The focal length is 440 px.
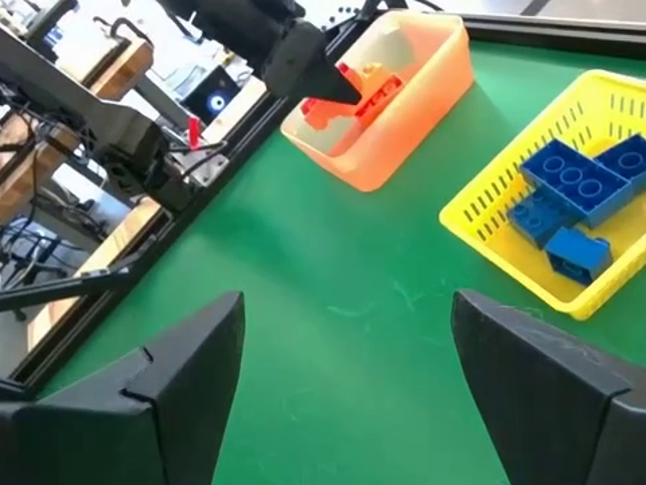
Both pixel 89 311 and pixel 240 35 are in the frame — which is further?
pixel 89 311

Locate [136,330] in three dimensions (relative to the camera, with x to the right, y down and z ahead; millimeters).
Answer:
(-239, 113, 559)

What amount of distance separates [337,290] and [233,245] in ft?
0.602

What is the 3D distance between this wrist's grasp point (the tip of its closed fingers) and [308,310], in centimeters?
31.0

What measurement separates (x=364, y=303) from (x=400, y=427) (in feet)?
0.358

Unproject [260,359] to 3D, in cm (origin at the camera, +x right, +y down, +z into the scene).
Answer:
(-6.0, 11.0, 41.6)

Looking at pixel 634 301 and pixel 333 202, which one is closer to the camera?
pixel 634 301

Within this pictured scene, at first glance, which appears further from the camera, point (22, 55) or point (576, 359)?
point (22, 55)

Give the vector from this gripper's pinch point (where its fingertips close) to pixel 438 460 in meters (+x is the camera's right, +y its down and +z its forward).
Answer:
(0.066, 0.124, 0.178)

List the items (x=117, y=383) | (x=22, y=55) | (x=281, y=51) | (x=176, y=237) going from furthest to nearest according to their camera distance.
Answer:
(x=176, y=237), (x=22, y=55), (x=281, y=51), (x=117, y=383)

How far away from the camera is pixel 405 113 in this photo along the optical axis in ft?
1.358

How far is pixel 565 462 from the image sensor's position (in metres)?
0.068

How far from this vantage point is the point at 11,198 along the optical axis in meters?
1.468

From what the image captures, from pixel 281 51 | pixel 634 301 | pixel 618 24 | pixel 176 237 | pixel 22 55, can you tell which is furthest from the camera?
pixel 176 237

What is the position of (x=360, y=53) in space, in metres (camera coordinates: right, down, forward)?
(0.042, -0.217, 0.504)

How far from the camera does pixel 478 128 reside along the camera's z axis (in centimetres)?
42.0

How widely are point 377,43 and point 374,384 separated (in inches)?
14.86

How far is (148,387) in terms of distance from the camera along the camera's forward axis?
0.062 meters

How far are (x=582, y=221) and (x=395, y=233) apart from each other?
0.519 ft

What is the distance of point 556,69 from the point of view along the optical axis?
406 mm

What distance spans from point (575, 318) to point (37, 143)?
1.741 metres

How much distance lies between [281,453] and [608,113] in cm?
35.6

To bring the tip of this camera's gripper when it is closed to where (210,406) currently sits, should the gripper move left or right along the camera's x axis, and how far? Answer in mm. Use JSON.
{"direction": "left", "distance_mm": 30}

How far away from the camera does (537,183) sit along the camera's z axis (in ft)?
1.009

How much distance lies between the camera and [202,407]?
0.254 feet

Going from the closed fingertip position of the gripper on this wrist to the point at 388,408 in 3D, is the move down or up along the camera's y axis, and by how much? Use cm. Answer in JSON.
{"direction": "down", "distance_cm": 10.4}

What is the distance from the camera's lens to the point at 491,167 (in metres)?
0.314
